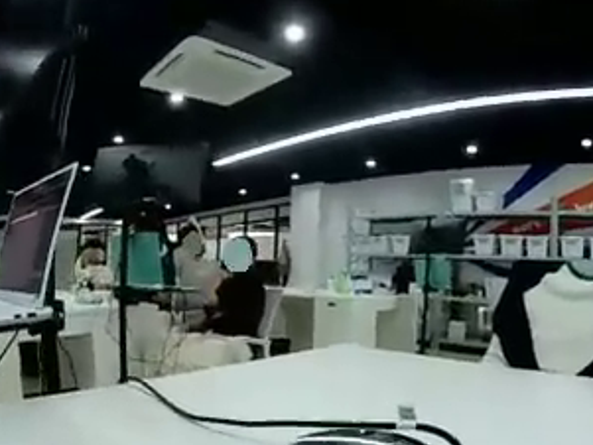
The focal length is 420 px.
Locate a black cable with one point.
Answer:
(290, 424)

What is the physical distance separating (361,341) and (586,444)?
309.3cm

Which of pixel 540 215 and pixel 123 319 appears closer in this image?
pixel 123 319

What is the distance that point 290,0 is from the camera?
275.9 cm

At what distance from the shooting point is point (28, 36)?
1.963ft

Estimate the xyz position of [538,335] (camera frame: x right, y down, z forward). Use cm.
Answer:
(57.8, 24.5, 84.4)

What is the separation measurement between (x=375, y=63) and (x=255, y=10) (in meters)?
1.279

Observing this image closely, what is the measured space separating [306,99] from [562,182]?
3.217 meters

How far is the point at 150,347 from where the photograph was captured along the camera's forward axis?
2.036m

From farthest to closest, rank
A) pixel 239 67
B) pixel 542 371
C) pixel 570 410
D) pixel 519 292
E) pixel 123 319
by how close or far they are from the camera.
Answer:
pixel 239 67 > pixel 123 319 > pixel 519 292 > pixel 542 371 > pixel 570 410

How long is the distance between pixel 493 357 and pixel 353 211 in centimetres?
481.6

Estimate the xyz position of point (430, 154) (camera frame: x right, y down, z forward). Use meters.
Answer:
(1.792, -0.986, 5.465)

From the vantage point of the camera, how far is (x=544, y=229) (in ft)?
14.100

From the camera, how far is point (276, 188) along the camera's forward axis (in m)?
5.848

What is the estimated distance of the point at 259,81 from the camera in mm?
3325

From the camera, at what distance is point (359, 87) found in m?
4.108

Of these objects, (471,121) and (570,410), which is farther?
(471,121)

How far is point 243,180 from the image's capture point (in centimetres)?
577.9
